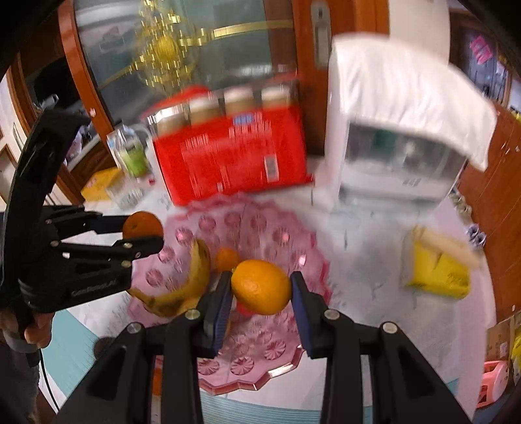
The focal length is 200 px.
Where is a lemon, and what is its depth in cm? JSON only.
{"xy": [261, 286], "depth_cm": 10.0}
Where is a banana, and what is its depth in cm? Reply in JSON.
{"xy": [165, 305], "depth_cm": 22.4}
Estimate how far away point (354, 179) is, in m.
0.267
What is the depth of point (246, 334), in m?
0.233
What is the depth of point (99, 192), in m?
0.460
